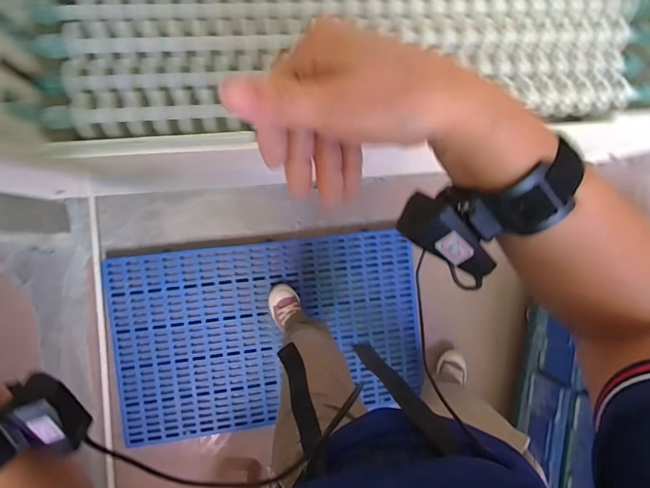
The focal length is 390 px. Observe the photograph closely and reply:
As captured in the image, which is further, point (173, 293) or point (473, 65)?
point (173, 293)

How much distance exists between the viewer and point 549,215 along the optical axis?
21.3 centimetres

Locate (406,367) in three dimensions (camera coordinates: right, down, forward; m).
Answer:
(0.278, 0.422, 1.340)

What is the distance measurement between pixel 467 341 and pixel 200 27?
1300 millimetres

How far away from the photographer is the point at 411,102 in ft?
0.59

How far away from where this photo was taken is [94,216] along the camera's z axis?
1185 mm

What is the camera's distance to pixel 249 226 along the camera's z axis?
1.29m

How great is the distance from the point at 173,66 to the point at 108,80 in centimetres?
6.4

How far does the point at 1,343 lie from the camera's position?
1194mm

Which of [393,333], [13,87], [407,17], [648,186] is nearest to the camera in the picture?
[13,87]

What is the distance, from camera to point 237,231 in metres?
1.29

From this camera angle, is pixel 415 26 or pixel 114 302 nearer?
pixel 415 26

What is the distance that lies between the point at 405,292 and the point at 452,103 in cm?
119.4

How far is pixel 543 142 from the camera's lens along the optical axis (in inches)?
7.97

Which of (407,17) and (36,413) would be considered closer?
(36,413)

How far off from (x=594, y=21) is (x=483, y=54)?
144mm

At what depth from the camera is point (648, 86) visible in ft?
1.55

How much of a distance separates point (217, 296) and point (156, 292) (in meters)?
0.18

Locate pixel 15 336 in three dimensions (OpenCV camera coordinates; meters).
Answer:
(-0.968, 0.289, 1.224)

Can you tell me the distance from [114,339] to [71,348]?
0.14m

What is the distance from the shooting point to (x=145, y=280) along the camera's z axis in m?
1.20

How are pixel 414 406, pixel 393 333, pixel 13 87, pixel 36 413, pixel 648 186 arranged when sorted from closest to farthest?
1. pixel 36 413
2. pixel 13 87
3. pixel 414 406
4. pixel 393 333
5. pixel 648 186

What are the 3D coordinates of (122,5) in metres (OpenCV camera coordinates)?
(-0.200, -0.236, 0.387)
